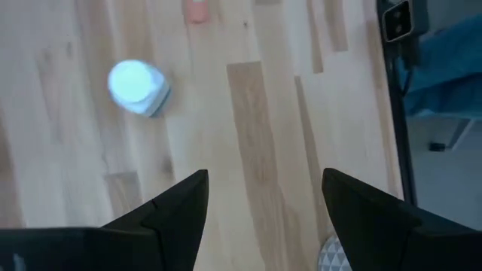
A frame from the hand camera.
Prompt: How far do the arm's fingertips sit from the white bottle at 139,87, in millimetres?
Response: 165 mm

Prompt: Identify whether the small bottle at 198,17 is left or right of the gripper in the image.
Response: left

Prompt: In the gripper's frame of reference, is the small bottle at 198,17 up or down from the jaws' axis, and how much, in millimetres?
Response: 94 mm up

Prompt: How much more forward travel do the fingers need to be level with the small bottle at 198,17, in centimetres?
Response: 24.7 cm

